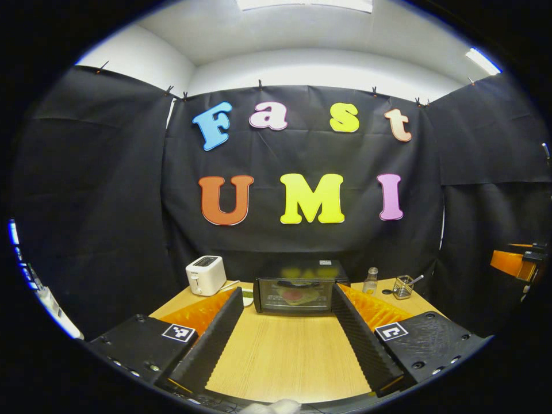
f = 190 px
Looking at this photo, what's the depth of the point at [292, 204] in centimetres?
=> 91.8 centimetres.
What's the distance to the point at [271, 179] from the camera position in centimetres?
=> 93.0 centimetres.
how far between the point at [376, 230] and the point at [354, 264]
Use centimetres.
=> 23.7 centimetres.
